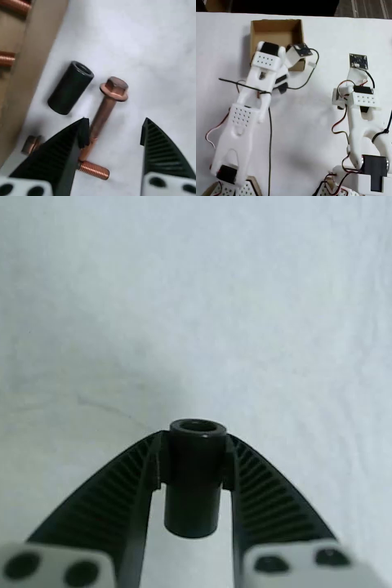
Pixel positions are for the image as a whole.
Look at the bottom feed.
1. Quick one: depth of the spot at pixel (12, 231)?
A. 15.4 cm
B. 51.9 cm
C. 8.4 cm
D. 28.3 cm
A
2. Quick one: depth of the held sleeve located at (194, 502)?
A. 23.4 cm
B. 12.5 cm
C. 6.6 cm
B
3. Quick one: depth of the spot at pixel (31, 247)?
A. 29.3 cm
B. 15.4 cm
B
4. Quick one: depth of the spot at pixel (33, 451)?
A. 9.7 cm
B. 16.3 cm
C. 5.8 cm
B
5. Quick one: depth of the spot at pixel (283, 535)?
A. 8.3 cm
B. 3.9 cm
A
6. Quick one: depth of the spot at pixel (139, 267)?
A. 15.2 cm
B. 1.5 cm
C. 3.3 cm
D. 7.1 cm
A
